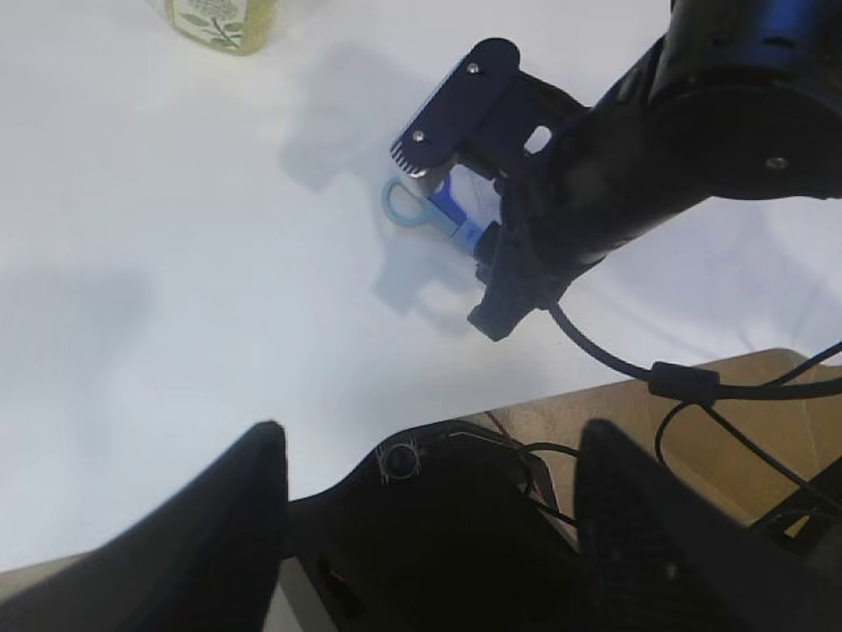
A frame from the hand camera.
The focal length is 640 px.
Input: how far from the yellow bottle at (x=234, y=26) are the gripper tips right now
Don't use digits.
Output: Thirty-two centimetres
